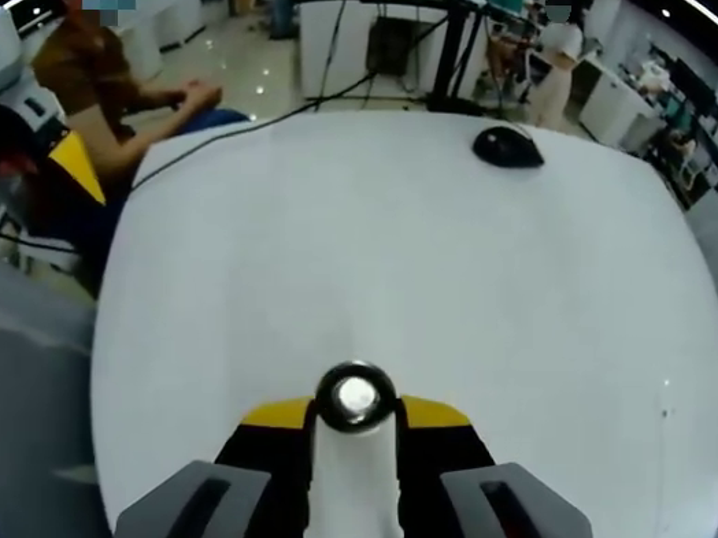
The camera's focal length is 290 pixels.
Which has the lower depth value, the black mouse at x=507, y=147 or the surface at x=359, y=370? the surface at x=359, y=370
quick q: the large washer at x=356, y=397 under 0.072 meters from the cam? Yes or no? No
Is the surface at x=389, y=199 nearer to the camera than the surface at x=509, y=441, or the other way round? The surface at x=509, y=441, it seems.
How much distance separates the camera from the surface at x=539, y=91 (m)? Its depth is about 1.297 meters.
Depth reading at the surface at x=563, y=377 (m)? I'd say 0.195 meters.
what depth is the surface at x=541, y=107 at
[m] 1.351 meters.
